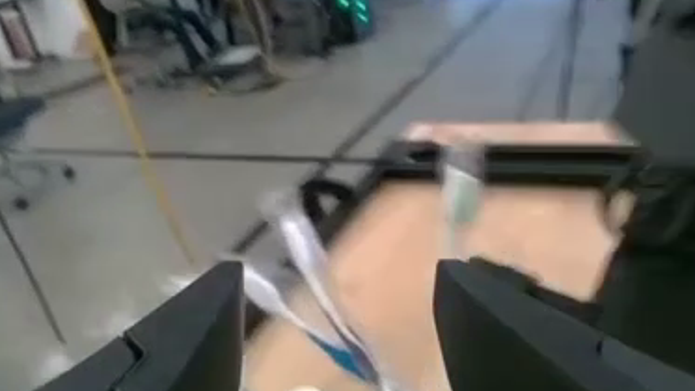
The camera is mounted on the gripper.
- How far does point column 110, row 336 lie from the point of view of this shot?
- approximately 1976 mm
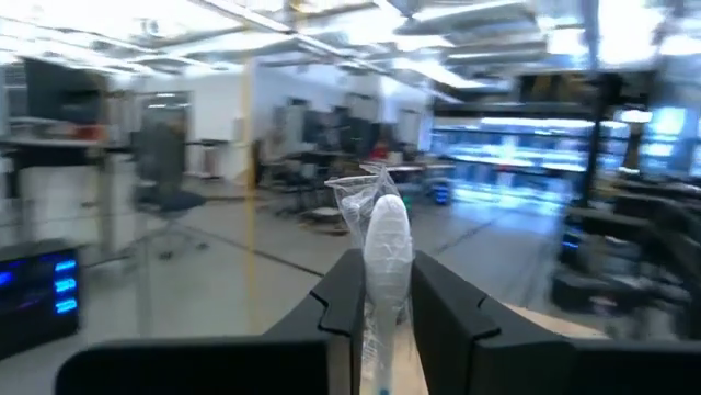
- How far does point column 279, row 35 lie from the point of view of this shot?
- approximately 5257 mm
